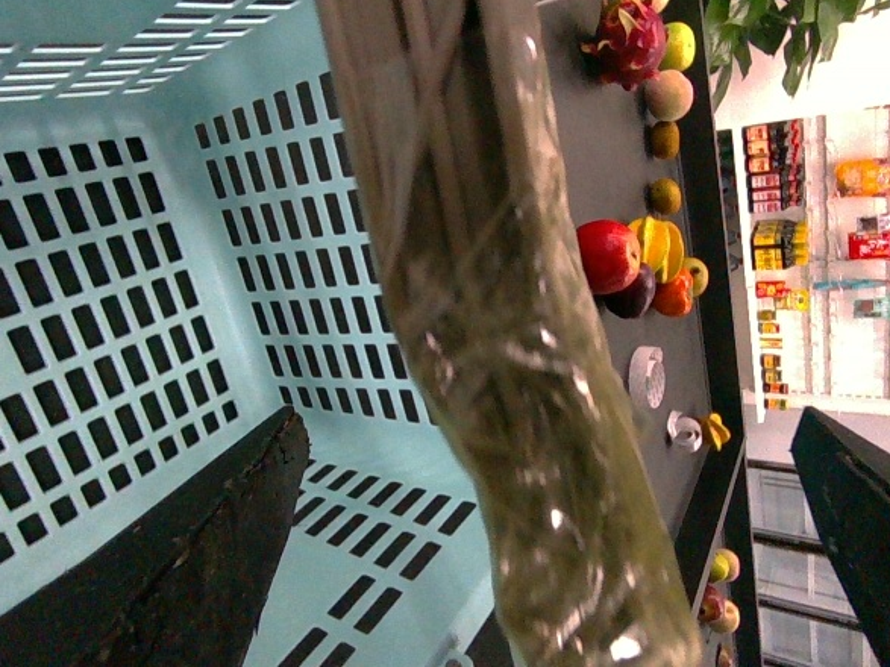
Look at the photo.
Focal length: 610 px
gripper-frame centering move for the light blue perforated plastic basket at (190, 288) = 7.2 inches left, 3.9 inches down
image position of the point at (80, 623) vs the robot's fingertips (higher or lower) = lower
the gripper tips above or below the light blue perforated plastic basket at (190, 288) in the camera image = below
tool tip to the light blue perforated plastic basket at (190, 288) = 12.3 inches
